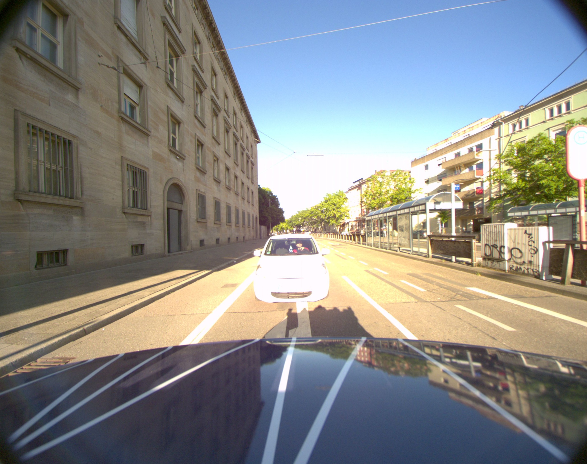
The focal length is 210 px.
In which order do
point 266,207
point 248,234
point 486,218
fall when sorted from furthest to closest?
point 266,207 > point 486,218 > point 248,234

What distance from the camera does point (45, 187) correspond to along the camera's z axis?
634 cm

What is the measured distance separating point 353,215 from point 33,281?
222ft

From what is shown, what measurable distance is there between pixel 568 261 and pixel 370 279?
14.3 ft

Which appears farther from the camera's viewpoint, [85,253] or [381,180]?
[381,180]

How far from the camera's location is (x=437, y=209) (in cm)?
941

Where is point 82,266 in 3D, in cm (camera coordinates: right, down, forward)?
(-739, 112, 720)

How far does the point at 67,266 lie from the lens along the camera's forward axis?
265 inches

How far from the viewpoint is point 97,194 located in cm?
779

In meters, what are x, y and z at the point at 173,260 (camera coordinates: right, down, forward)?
(-6.69, 1.44, 11.40)

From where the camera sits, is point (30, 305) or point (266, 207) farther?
point (266, 207)

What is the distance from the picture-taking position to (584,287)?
441 cm

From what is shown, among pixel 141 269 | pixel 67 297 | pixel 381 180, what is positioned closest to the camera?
pixel 67 297

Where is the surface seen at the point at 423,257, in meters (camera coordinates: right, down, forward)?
(6.68, 1.19, 10.71)

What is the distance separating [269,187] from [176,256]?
51622 millimetres

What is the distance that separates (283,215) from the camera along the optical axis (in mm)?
70416

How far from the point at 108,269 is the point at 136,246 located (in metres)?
1.69

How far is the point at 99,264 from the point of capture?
7802 mm

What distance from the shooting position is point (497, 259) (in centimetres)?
626

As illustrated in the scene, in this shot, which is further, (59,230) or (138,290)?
(59,230)

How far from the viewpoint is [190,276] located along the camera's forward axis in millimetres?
7750

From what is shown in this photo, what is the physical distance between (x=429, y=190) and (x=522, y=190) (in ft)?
55.1

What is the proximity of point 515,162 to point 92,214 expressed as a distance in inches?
1313
